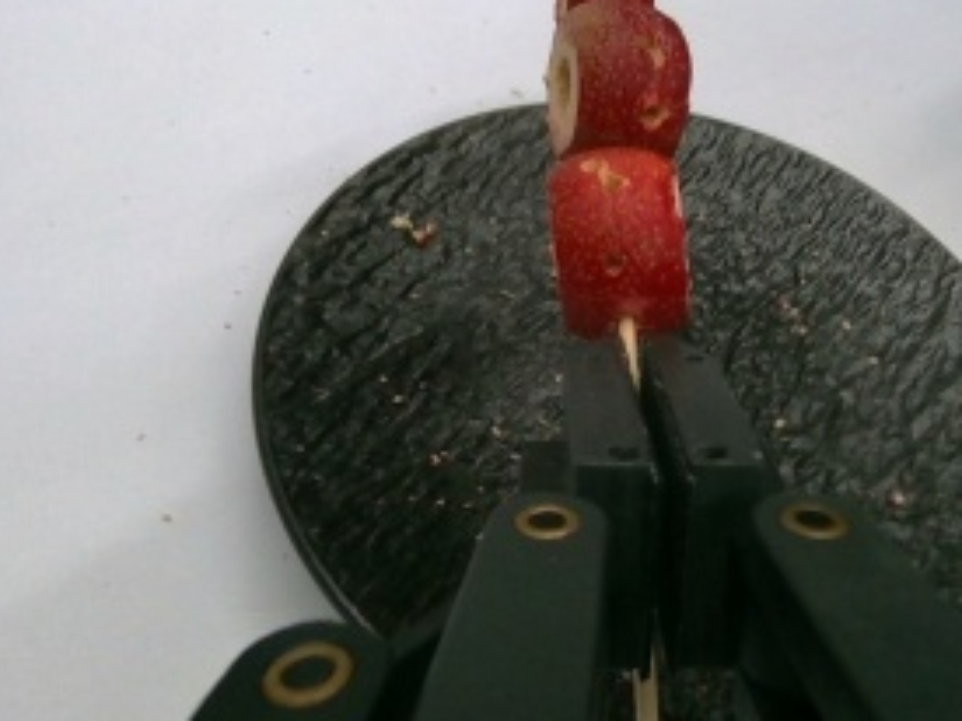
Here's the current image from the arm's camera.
What's the actual width across the red fruit chunk at (610, 187) in inches? Approx. 0.8 in
Of the red fruit chunk at (610, 187) and the black round plate at (855, 330), which lies nearer to the camera? The red fruit chunk
